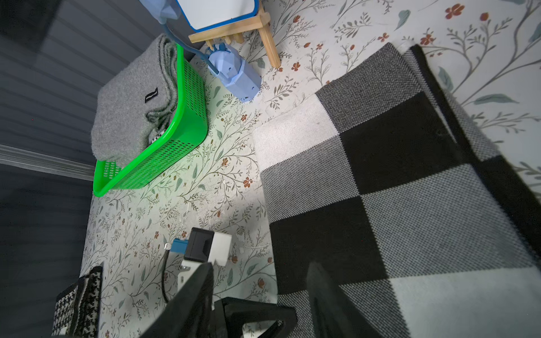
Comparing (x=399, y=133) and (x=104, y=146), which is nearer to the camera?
(x=399, y=133)

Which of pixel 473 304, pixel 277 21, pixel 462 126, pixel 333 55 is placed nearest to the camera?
pixel 473 304

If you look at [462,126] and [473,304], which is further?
[462,126]

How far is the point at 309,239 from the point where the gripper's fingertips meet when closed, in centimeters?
15.2

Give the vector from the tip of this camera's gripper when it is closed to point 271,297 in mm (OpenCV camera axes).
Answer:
(10, 116, 162)

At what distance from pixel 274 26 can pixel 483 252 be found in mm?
459

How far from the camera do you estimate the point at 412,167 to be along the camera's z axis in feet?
0.630

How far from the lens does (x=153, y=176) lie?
500 millimetres

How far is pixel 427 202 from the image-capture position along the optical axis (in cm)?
17.7

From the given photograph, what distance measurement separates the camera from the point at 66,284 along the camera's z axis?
638mm

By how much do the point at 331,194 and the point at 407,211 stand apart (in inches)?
2.94

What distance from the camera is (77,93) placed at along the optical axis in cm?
58.3

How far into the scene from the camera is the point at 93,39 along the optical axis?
0.495 m

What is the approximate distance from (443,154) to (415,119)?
0.143 ft

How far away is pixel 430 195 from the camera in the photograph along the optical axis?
17.8 cm

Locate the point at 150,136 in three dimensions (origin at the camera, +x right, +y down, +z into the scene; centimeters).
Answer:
(-23.0, -5.7, 38.3)

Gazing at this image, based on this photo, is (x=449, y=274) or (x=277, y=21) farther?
(x=277, y=21)

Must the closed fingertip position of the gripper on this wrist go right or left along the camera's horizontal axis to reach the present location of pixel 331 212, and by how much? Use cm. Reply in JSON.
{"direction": "right", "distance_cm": 8.0}

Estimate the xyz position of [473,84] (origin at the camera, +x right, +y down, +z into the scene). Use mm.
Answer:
(220, -80, 198)

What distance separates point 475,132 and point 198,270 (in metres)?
0.261

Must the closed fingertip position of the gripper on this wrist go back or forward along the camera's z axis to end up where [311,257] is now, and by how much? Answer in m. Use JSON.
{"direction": "forward", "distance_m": 0.132}

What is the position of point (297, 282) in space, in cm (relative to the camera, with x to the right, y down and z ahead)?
(4.1, 13.0, 22.7)

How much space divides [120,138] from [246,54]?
0.352 m

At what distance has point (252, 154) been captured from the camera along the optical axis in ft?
1.150

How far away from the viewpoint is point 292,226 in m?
0.250

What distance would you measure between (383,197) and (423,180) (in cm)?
3.8

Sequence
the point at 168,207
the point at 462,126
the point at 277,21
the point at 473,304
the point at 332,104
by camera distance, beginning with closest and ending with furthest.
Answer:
the point at 473,304 < the point at 462,126 < the point at 332,104 < the point at 277,21 < the point at 168,207
